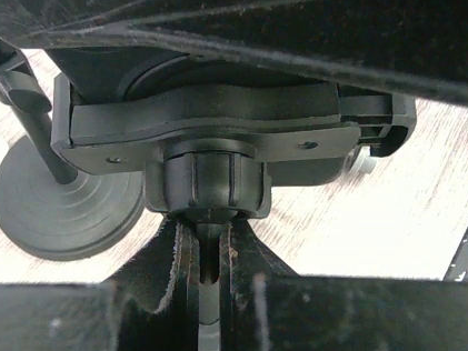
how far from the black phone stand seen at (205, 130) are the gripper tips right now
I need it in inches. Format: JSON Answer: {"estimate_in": 2}
